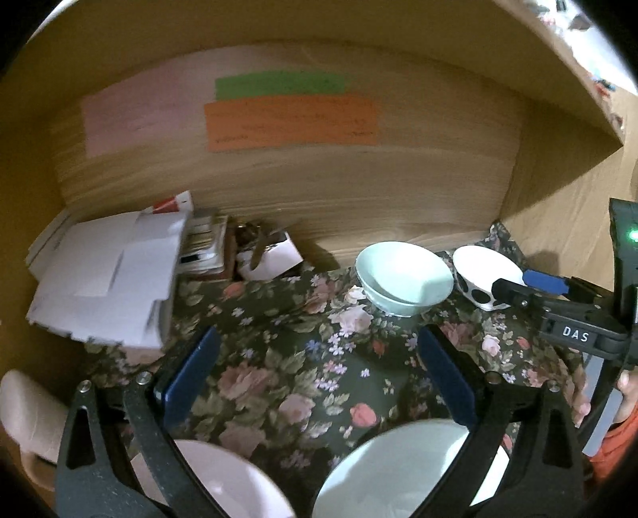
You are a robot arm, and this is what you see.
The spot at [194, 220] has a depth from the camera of two hundred fifty-nine millimetres.
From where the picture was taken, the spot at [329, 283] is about three hundred sixteen millimetres away.
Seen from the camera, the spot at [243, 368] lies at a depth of two hundred forty-eight millimetres.
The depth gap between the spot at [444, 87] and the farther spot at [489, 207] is one hundred forty-nine millimetres.
